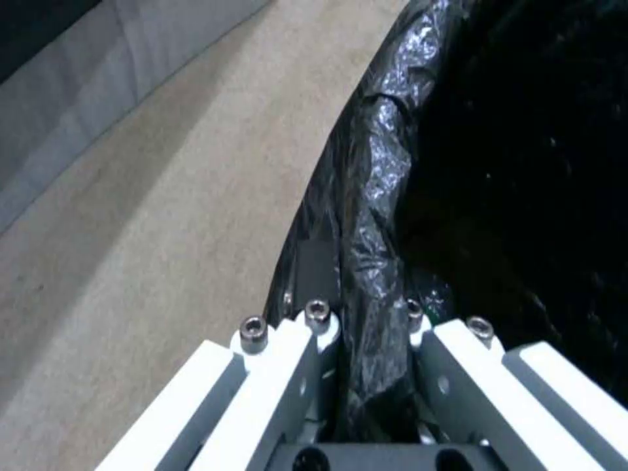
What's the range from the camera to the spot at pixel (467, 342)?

3 in

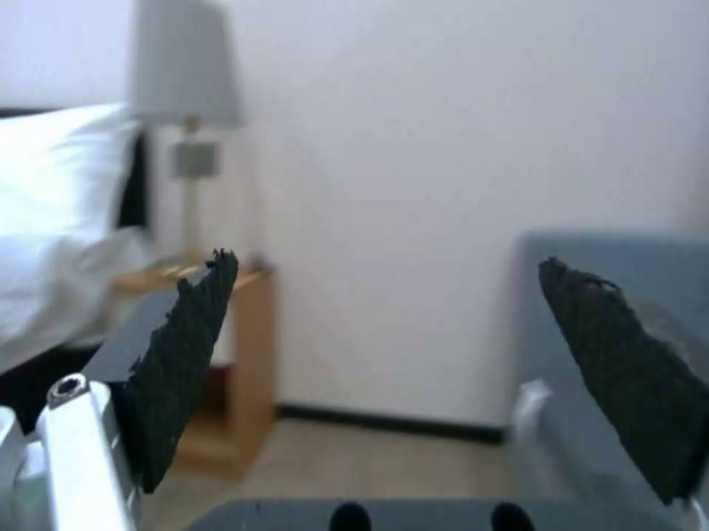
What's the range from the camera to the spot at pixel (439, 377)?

50 in

